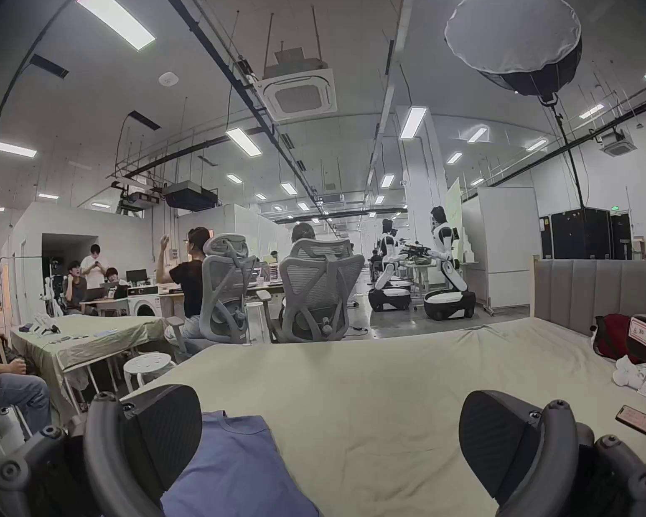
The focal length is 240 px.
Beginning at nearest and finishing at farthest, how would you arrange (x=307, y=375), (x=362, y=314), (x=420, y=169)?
1. (x=307, y=375)
2. (x=362, y=314)
3. (x=420, y=169)

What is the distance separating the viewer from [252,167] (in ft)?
24.02

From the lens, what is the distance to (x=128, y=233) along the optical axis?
220.63 inches

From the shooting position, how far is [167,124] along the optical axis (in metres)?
4.98

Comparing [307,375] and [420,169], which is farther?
[420,169]

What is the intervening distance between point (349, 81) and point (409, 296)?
4.85m

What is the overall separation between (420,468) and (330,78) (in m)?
3.55

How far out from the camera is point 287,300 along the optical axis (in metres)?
1.35

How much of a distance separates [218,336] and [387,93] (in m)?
4.96

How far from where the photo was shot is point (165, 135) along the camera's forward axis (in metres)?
5.34

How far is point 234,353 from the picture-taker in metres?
1.13

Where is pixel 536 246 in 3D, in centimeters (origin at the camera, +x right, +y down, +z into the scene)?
(308.4, -24.2, 253.2)

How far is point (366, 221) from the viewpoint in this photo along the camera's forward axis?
798.3cm

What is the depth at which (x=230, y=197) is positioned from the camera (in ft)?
25.09

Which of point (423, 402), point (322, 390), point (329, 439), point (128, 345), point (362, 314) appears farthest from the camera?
point (362, 314)

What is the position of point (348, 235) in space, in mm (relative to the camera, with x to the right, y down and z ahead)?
(877, -810, 8121)

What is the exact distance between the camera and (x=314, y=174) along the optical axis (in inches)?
326.56

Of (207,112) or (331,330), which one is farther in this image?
(207,112)

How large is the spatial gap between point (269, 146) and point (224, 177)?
218.3 cm

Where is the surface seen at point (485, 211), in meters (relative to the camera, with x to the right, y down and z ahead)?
(2.236, -0.697, 2.765)

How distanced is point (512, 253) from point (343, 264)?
9.432ft

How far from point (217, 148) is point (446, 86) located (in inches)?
258.61

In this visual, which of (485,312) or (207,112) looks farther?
(207,112)
